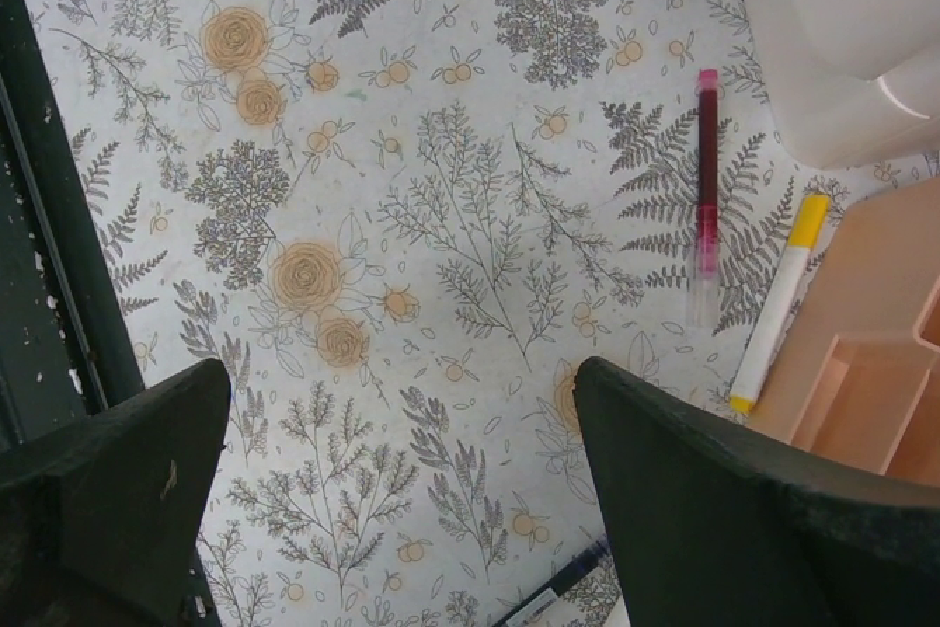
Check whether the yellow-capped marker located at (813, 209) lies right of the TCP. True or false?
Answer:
True.
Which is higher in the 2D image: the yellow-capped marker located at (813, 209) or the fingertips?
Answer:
The yellow-capped marker located at (813, 209).
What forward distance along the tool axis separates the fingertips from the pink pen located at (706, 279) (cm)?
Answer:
13.2cm.
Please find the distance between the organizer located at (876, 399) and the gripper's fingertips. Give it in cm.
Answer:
25.3cm.
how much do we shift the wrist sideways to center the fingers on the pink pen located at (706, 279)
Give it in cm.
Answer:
Right 16.2cm.
